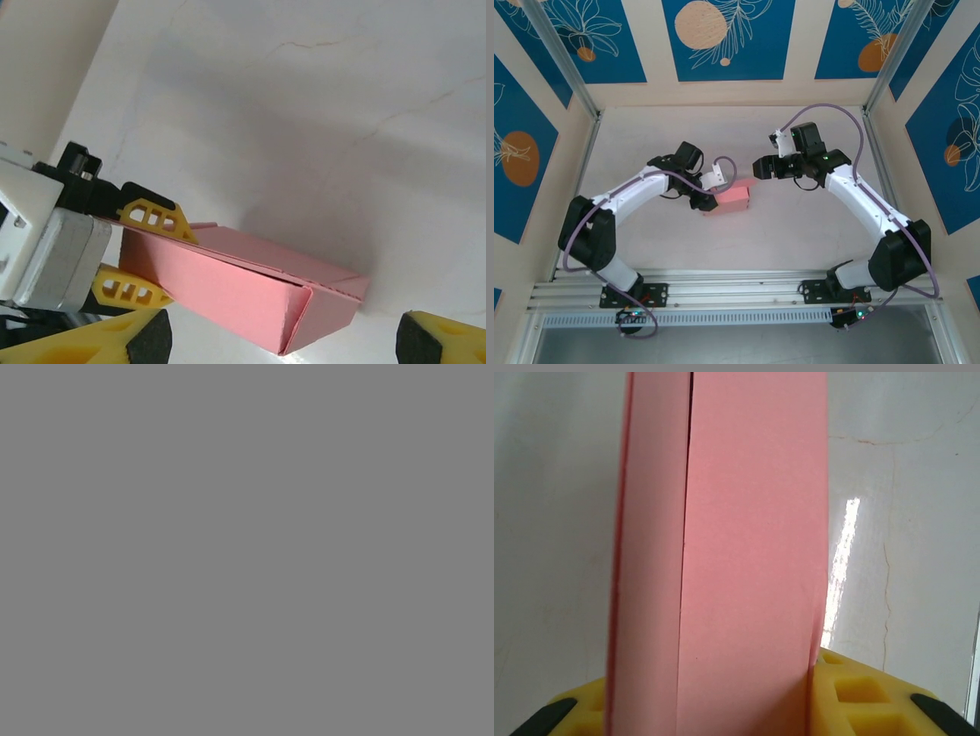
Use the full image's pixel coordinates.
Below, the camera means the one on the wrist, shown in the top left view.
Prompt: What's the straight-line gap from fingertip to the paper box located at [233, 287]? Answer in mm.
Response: 109 mm

